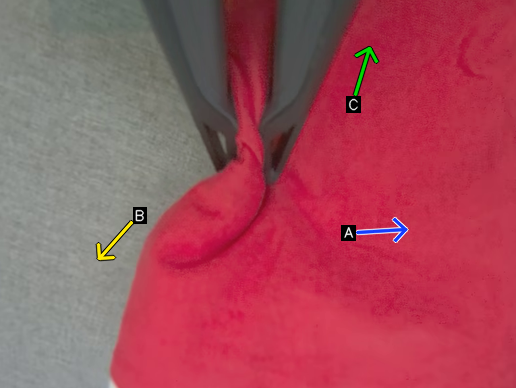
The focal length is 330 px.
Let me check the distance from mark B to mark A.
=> About 13.4 cm.
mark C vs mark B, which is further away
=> Mark B.
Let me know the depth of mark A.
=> About 14.2 cm.
